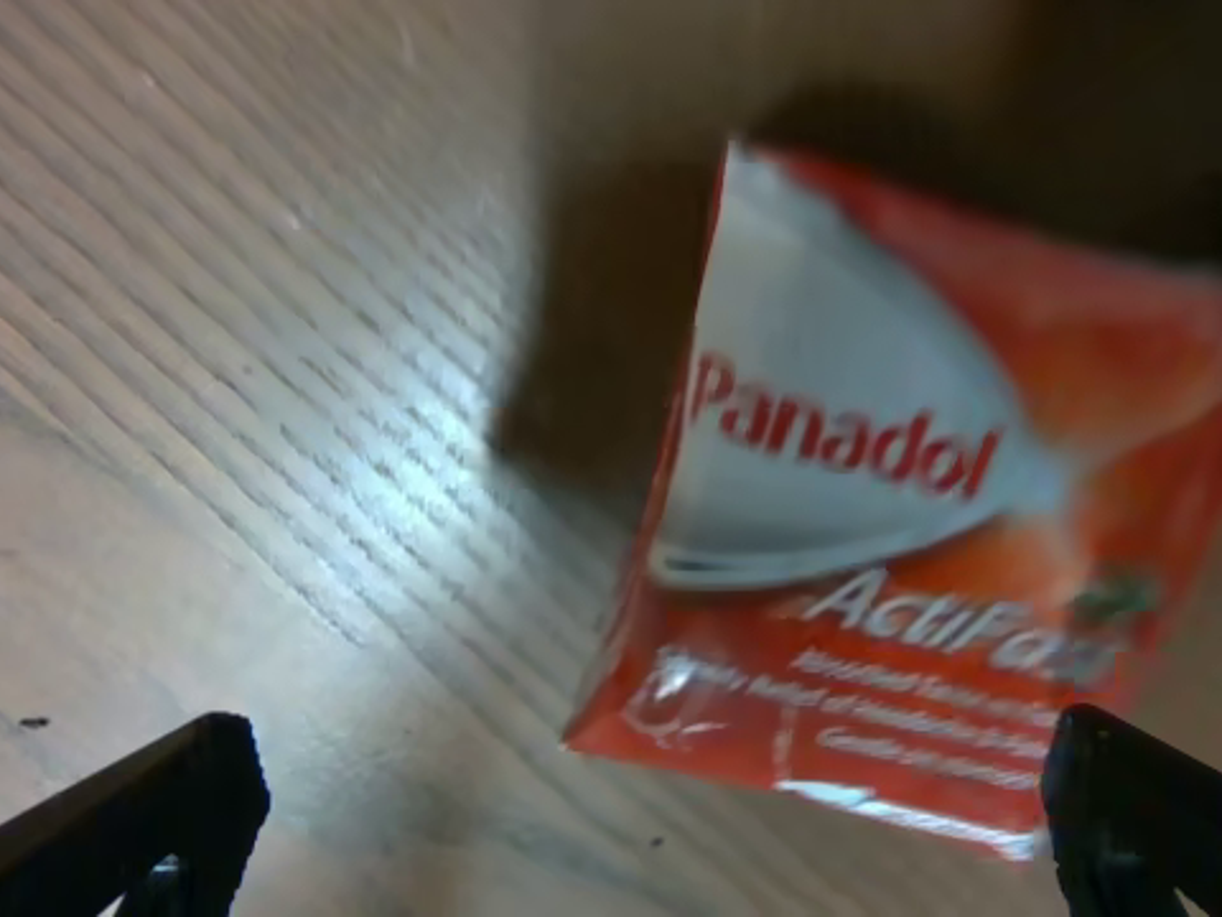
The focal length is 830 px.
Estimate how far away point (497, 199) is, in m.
0.12
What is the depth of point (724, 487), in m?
0.10
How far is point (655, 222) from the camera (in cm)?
12.4
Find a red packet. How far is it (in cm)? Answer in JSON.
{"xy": [978, 403], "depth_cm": 9.3}
